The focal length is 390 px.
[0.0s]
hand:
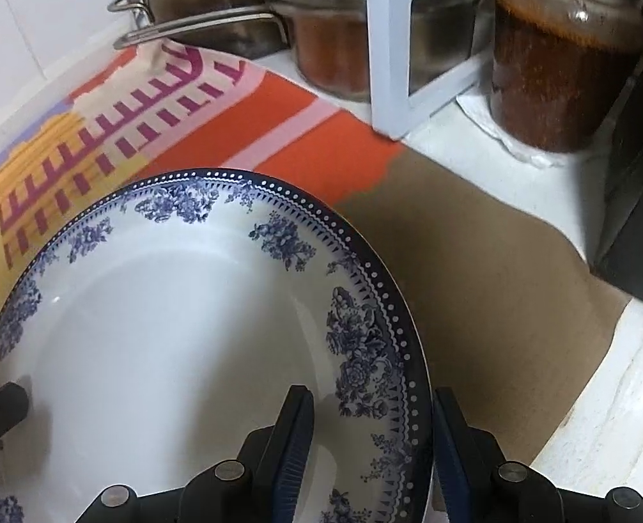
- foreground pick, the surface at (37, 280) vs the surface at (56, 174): the surface at (37, 280)
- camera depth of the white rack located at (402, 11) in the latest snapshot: 170 mm
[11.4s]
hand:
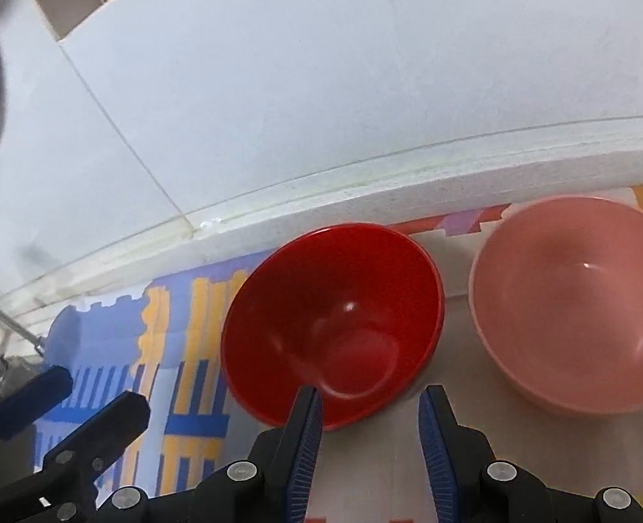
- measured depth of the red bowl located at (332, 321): 243 mm
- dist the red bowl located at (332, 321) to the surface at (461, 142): 146 mm
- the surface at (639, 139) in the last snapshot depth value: 204 mm
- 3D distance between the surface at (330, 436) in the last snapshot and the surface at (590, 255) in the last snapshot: 186 mm
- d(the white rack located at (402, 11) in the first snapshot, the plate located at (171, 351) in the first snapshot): 194 mm
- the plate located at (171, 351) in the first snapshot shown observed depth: 154 mm
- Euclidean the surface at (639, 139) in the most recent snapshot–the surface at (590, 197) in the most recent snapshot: 94 mm
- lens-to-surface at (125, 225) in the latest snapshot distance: 334 mm
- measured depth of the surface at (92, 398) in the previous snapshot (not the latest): 147 mm
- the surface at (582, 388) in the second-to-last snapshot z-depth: 152 mm
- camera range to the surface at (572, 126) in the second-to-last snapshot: 209 mm
